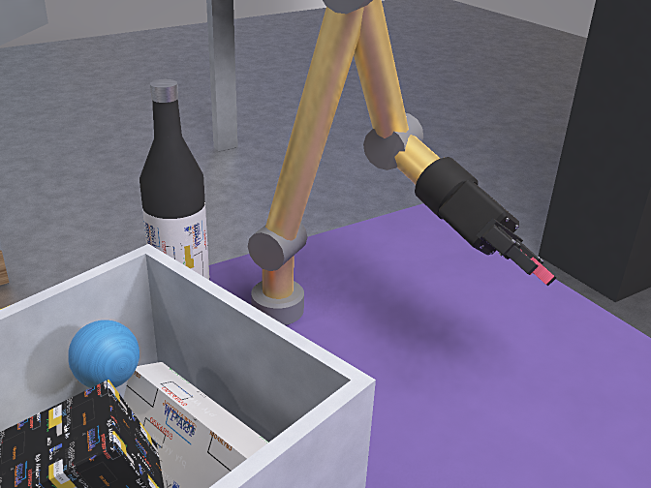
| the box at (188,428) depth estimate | 61.7 cm |
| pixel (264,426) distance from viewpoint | 67.8 cm |
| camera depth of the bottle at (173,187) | 79.9 cm |
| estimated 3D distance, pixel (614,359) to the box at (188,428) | 53.0 cm |
